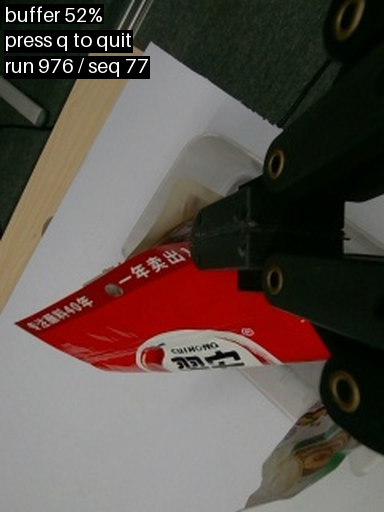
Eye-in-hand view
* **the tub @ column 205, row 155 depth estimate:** 14.1 in
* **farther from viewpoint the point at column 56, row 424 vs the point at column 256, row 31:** the point at column 256, row 31
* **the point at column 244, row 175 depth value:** 13.2 in
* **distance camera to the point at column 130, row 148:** 15.8 in
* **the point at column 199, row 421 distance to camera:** 14.2 in
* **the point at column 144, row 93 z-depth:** 15.6 in
